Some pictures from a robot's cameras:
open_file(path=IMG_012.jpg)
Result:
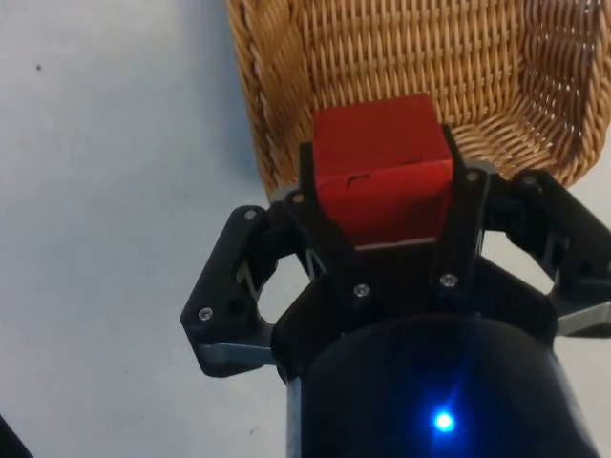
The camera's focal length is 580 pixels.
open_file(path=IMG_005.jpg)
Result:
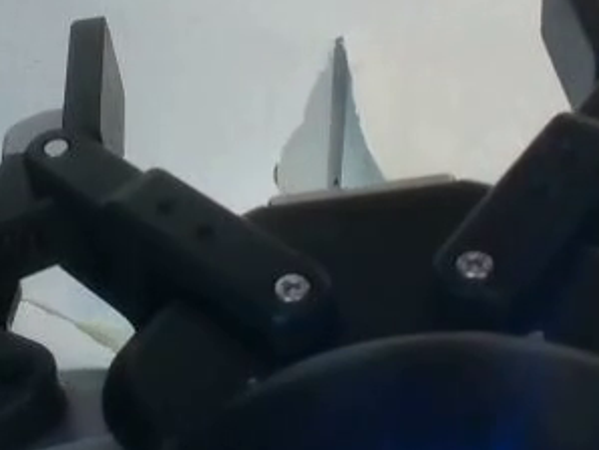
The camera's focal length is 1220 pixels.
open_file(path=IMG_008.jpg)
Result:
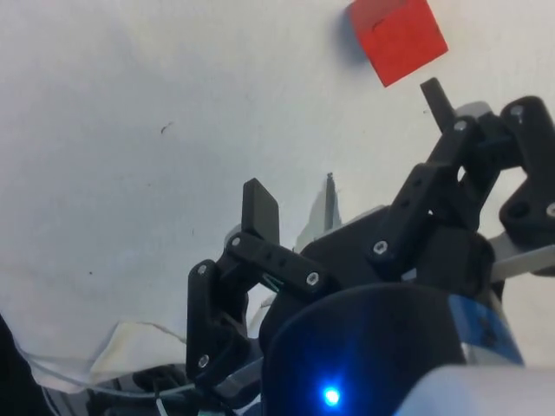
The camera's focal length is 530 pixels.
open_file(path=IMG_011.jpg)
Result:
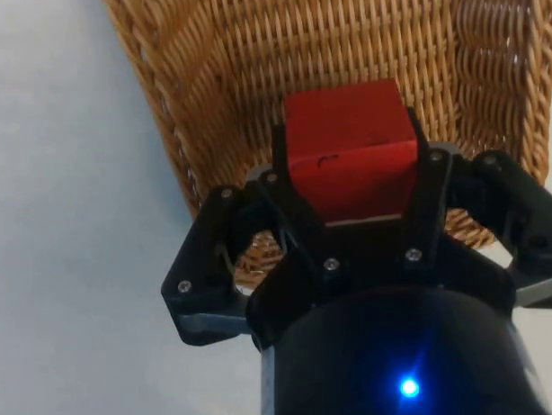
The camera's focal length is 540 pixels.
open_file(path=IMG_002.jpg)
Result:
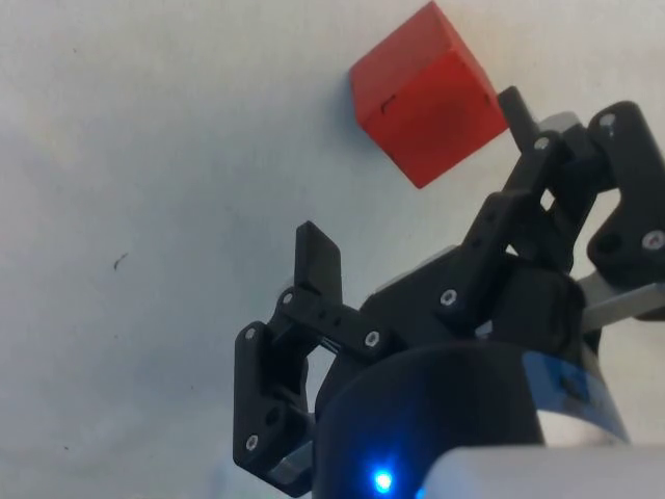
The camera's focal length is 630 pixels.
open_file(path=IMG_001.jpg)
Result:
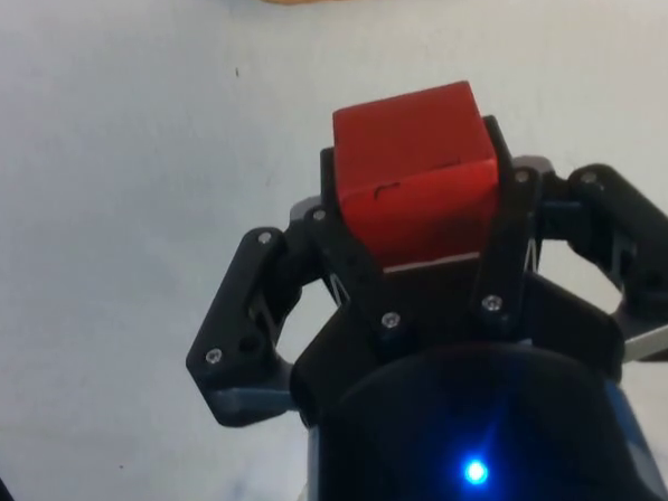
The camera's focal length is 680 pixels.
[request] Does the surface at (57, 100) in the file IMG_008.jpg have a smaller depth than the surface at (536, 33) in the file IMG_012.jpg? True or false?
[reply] false
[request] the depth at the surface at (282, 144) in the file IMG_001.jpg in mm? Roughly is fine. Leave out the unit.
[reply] 486
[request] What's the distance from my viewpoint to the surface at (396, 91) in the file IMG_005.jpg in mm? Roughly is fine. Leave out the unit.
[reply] 717
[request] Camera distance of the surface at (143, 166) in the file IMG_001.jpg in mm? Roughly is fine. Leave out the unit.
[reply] 485
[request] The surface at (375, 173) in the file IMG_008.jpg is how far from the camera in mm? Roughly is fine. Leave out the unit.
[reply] 503
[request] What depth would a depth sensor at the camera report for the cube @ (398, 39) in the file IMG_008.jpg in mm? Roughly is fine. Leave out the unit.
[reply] 362
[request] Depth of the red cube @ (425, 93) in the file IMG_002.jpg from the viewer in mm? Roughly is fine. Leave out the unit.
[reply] 262
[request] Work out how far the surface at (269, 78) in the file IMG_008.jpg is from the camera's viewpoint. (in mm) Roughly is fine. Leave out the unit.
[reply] 435
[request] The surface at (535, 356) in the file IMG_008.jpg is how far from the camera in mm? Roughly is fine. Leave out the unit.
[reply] 719
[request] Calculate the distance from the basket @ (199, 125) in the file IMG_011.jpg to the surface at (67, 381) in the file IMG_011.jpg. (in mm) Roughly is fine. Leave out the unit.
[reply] 324
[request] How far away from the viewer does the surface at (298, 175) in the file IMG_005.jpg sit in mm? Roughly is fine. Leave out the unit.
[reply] 761
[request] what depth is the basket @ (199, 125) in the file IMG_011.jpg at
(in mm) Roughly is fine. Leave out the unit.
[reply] 279
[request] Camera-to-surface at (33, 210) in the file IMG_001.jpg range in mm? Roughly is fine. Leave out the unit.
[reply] 499
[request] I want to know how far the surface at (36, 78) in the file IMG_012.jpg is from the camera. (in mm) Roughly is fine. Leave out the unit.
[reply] 346
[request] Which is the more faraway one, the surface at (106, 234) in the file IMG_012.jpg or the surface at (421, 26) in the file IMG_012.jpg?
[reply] surface at (106, 234) in the file IMG_012.jpg
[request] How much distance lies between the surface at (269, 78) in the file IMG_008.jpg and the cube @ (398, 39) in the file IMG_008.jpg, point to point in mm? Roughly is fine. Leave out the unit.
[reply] 115
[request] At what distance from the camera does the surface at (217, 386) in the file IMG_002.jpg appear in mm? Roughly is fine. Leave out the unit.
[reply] 467
